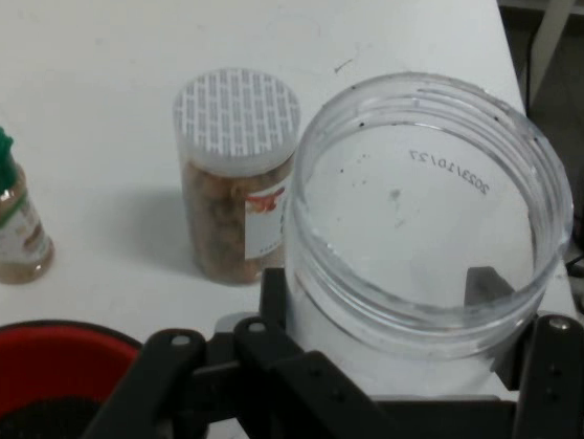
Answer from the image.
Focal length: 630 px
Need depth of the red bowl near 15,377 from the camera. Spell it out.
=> thirty-one centimetres
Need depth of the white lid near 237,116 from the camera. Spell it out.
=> thirty-one centimetres
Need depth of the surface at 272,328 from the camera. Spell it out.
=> fourteen centimetres
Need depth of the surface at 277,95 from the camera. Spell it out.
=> thirty-two centimetres
